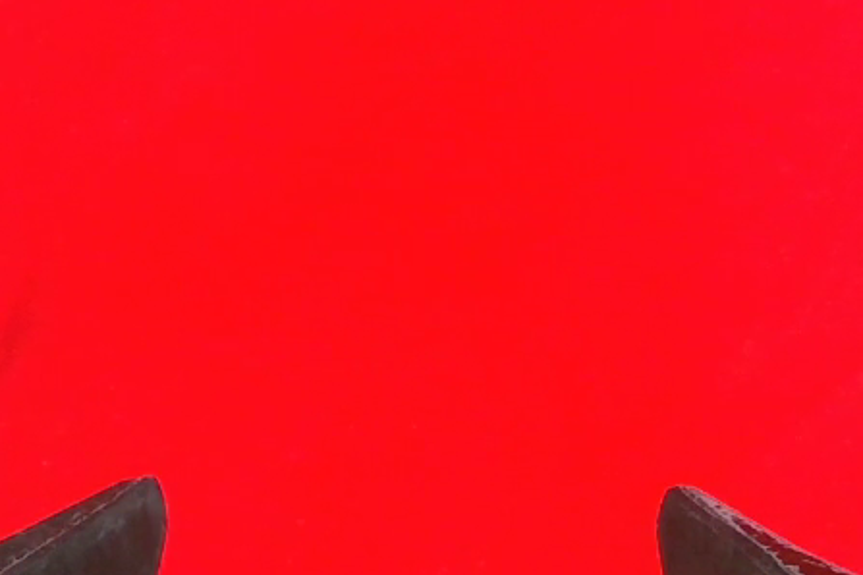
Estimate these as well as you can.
### How far in front of the end effector tip, along its axis, is the garment at (431, 222)? [mm] Roughly is fine. Number only.
160

